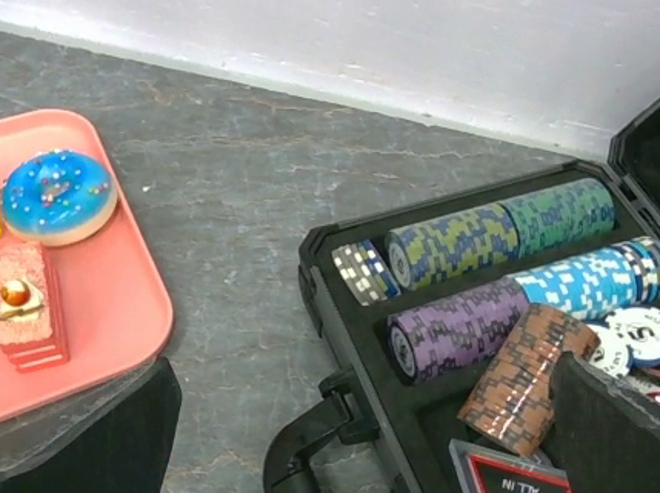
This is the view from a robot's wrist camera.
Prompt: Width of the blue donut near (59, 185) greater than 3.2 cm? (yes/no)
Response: Yes.

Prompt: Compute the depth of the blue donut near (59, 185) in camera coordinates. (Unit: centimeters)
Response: 40.5 cm, roughly.

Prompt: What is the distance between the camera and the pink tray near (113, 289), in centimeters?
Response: Looks like 40.0 cm.

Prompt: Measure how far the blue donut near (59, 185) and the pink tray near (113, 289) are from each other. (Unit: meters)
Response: 0.073 m or so.

